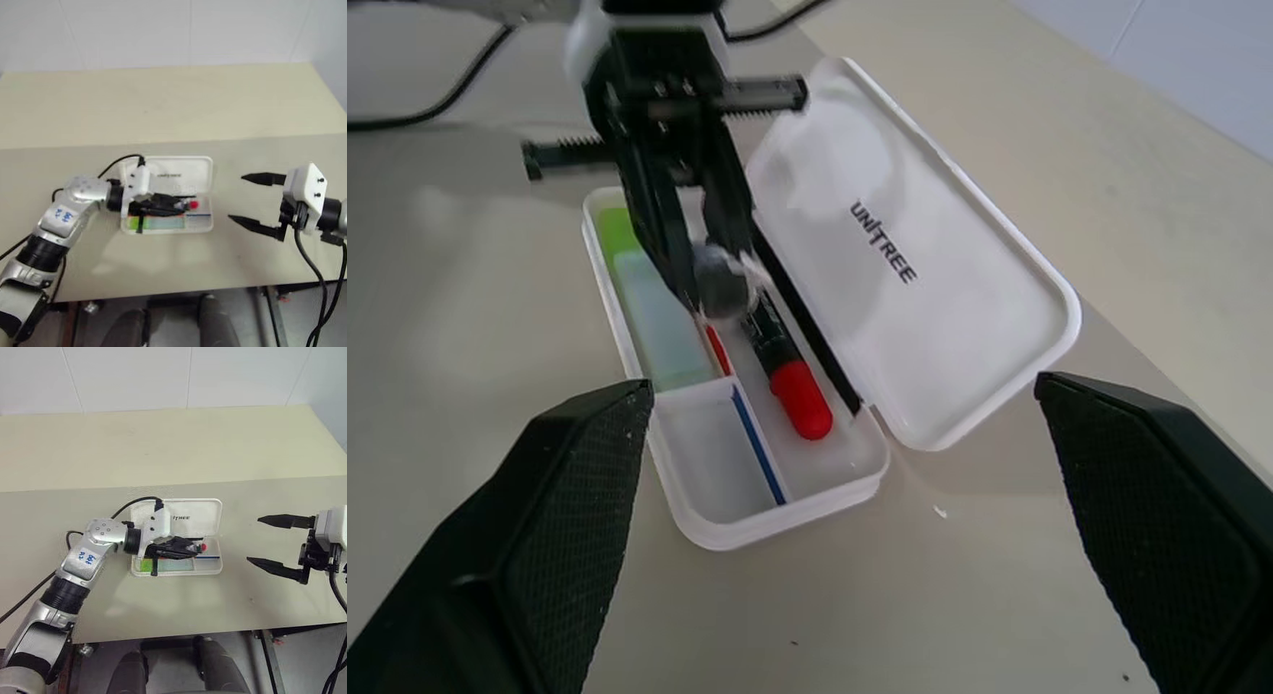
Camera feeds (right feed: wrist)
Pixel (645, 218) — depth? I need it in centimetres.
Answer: Approx. 19.0 cm.
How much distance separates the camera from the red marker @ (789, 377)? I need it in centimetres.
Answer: Approx. 24.4 cm.
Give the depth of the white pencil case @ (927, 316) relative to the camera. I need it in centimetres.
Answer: Approx. 23.2 cm.
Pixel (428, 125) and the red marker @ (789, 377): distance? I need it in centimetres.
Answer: Approx. 26.7 cm.
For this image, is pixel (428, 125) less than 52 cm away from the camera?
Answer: Yes.
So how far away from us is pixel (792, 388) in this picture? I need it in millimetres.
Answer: Approx. 242 mm.
